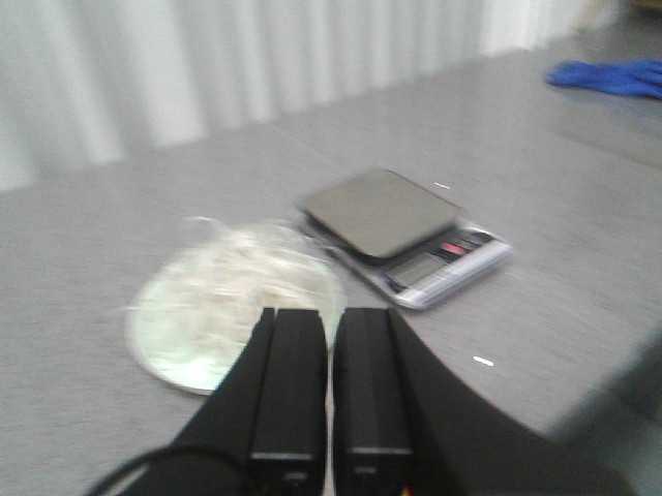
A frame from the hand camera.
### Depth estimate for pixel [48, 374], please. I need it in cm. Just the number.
42.3

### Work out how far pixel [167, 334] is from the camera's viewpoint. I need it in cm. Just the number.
43.3

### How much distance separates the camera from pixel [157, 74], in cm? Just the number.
75.0

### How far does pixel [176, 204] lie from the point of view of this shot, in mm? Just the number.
649

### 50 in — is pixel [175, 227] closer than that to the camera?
Yes

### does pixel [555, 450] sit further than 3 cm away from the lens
Yes

